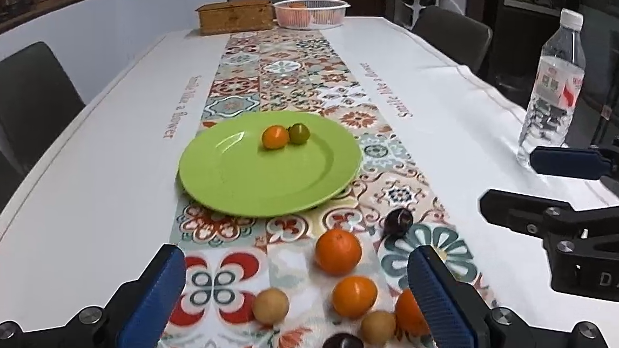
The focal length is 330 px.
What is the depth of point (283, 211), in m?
0.315
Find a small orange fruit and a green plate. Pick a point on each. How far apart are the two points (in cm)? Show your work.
Small orange fruit: pixel (275, 137), depth: about 42.0 cm
Green plate: pixel (241, 187), depth: about 37.1 cm
Difference across the image: about 6.9 cm
Depth difference = 42.0 - 37.1 = 4.9 cm
Straight-line distance = sqrt(difference across the image^2 + depth difference^2) = sqrt(6.9^2 + 4.9^2) = 8.5 cm
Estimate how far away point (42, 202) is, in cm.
36.2
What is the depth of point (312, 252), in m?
0.298
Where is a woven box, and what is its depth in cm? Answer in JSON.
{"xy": [235, 16], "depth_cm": 103.4}
